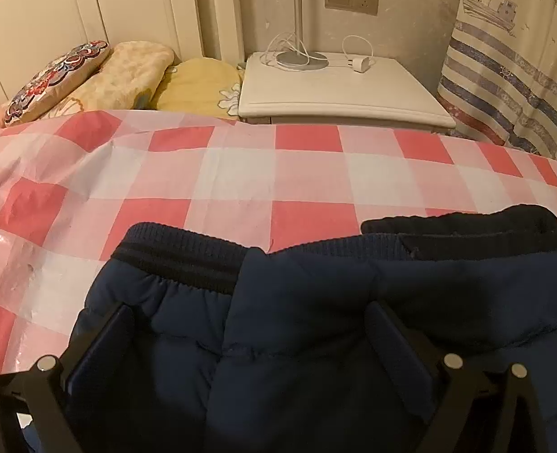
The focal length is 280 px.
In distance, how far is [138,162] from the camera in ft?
0.70

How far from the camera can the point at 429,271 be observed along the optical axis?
4.24 inches

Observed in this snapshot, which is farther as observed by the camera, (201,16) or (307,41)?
(307,41)

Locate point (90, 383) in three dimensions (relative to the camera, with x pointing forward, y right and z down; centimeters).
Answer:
(6.2, -5.7, 5.0)

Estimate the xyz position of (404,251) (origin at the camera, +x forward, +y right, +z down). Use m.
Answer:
(0.125, 0.061, 0.012)

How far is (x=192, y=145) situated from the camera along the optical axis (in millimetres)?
225

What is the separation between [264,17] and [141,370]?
923 millimetres

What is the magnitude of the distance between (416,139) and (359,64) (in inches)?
21.96

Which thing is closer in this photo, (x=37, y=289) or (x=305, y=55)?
(x=37, y=289)

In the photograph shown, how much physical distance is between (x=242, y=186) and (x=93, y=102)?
0.52 meters

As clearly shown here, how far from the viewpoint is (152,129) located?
23.9cm

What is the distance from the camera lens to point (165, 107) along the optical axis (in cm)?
58.8

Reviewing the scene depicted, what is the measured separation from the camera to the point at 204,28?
2.243ft

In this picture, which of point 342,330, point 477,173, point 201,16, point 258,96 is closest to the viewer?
point 342,330

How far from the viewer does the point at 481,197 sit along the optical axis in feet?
0.65

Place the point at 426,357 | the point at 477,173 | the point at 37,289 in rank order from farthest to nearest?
the point at 477,173 > the point at 37,289 > the point at 426,357

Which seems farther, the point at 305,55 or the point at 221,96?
the point at 305,55

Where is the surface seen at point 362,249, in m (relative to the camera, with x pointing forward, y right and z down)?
(0.129, 0.040, 0.011)

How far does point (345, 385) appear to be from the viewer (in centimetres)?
9.8

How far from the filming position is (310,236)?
0.17m

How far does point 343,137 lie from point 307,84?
1.530ft

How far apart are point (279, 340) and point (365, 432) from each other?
53mm

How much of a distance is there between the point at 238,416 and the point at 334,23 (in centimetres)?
96.7
